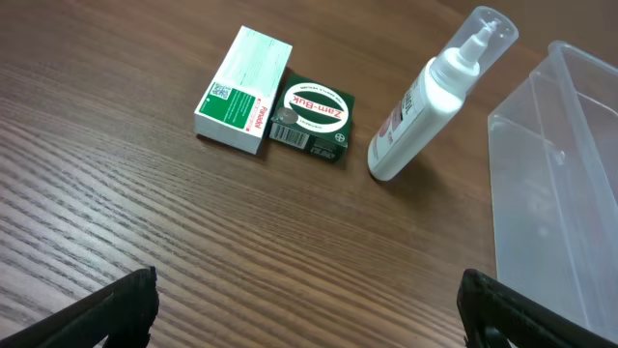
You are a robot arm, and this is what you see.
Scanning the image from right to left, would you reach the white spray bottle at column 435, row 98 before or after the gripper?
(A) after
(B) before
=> (B)
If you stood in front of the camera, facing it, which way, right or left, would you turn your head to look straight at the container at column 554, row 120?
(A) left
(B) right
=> (A)
